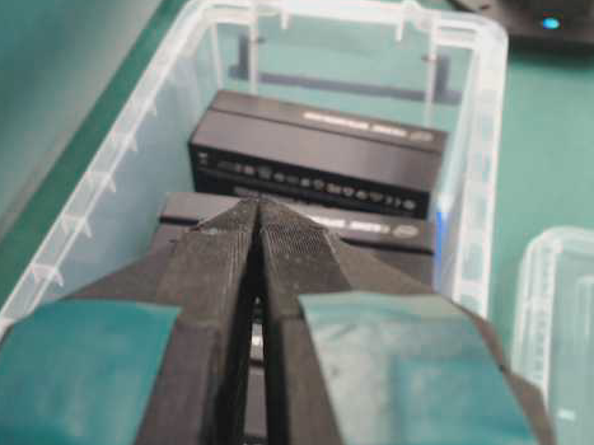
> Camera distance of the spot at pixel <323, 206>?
Relative to the camera, the spot at pixel <323, 206> sits at a depth of 46.7 cm.
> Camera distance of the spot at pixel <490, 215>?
Relative to the camera, the spot at pixel <490, 215> sits at a depth of 36.2 cm.
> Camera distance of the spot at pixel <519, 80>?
Relative to the camera, the spot at pixel <519, 80> sits at a depth of 69.7 cm.
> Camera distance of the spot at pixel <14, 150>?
Relative to the camera, the spot at pixel <14, 150> sits at a depth of 58.1 cm.
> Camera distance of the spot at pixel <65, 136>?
Relative to the camera, the spot at pixel <65, 136> sits at a depth of 63.5 cm.
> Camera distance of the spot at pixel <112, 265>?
Relative to the camera, the spot at pixel <112, 265> sits at a depth of 40.6 cm.
